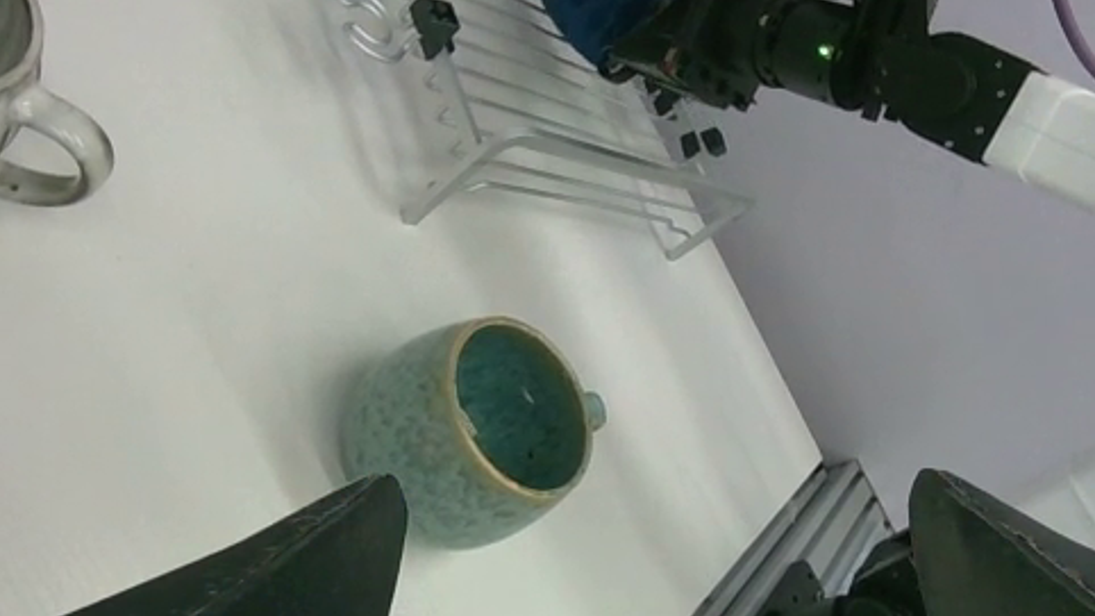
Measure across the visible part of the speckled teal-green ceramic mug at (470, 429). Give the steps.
Actual size ≈ 10.2 cm
Endpoints: (393, 352), (549, 508)
Size in pixels = √((549 - 393)² + (508 - 352)²) = 221 px
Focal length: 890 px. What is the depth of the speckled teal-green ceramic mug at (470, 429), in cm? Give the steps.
Distance from the camera = focal length × actual size / size in pixels = 890 × 10.2 / 221 = 41.1 cm
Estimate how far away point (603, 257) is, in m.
0.686
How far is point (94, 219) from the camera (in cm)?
37.3
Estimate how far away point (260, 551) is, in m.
0.106
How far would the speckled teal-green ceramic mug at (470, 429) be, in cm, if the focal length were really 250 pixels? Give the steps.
Distance from the camera = focal length × actual size / size in pixels = 250 × 10.2 / 221 = 11.5 cm
